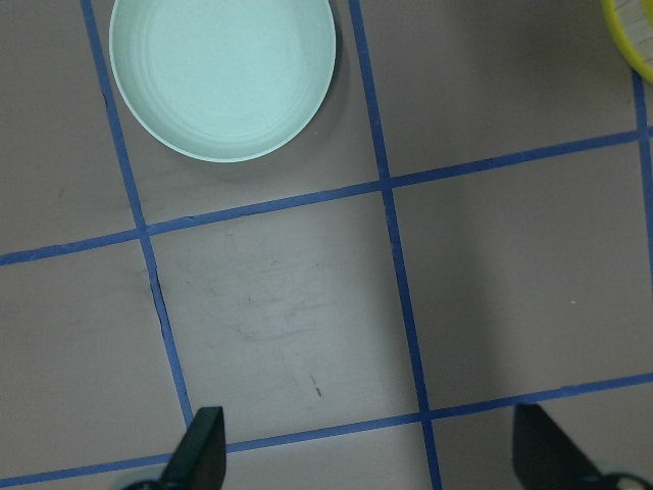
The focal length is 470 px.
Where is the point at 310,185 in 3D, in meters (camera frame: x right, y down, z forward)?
(-0.019, -0.056, 0.453)

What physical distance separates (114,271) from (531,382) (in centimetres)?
43.3

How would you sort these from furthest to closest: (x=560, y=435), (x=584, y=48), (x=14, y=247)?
(x=14, y=247) → (x=584, y=48) → (x=560, y=435)

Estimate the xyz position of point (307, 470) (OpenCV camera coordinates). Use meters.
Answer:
(-0.025, 0.238, 0.497)

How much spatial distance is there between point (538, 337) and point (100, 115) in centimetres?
47.7

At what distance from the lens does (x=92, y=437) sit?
0.499m

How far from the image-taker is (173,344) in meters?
0.481

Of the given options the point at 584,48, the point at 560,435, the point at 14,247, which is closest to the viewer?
the point at 560,435

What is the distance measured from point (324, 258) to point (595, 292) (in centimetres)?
26.6

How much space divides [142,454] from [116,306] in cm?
16.3

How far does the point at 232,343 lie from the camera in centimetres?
47.9

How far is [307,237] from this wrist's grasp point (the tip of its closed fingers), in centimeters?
30.9

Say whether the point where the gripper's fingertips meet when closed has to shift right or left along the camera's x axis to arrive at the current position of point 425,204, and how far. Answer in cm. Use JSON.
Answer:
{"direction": "right", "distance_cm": 7.9}

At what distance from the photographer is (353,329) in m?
0.473

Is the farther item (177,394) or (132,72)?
(177,394)

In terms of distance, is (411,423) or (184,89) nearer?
(184,89)

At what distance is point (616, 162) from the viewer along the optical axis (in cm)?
44.1

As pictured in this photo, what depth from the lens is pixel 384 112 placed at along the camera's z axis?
441 mm

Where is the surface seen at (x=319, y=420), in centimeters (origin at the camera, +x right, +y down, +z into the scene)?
(-1.2, 18.2, 48.9)

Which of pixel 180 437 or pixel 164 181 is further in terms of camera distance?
pixel 180 437

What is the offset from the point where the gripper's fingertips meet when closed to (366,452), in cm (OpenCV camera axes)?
(2.6, 15.9, 33.2)

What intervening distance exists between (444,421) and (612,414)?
17.1 centimetres

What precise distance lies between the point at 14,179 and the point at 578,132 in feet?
1.775

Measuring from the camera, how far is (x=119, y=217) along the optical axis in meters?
0.463

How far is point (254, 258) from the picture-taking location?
0.465 m

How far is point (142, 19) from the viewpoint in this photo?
425 mm

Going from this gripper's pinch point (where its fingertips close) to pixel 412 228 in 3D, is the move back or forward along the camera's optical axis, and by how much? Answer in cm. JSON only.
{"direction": "forward", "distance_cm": 29.6}
